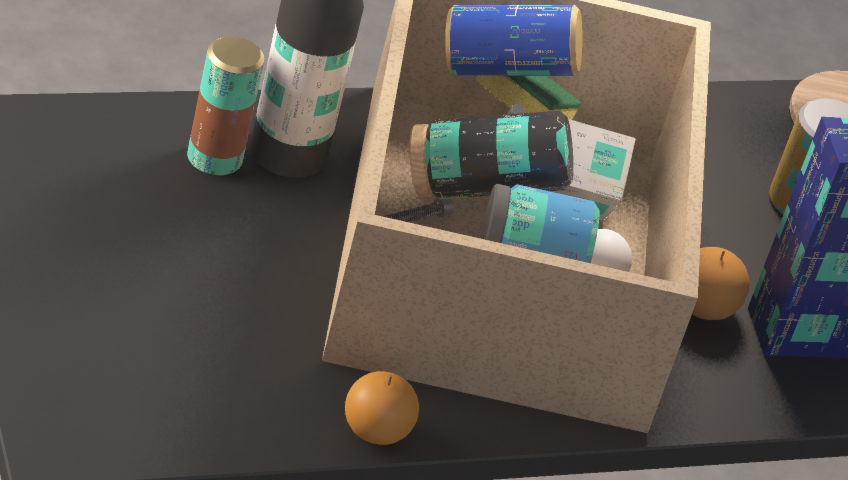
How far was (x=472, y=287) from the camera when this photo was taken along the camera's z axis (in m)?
2.49

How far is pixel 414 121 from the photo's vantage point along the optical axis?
9.317 ft

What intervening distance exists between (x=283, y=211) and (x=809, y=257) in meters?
0.49

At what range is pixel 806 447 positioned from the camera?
103.65 inches

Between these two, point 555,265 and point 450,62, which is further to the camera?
point 450,62

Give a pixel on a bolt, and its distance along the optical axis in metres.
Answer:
(425, 211), 2.724 metres

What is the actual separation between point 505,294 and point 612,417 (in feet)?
0.56

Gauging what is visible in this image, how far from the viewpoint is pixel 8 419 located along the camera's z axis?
2.44m

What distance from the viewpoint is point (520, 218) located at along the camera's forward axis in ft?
8.39

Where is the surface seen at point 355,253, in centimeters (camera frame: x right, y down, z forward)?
(-5.9, 1.2, 248.2)

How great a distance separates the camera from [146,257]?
2622 millimetres

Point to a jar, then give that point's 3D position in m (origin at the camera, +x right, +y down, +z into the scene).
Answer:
(542, 221), at (0.105, -0.016, 2.558)

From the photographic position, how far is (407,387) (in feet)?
8.16

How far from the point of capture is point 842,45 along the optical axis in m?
4.33

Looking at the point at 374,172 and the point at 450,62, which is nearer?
the point at 374,172

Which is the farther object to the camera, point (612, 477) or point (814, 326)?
point (612, 477)

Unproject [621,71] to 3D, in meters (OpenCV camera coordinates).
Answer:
(0.193, -0.164, 2.809)

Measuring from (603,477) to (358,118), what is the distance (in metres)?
0.88

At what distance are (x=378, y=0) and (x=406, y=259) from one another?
1.73 meters
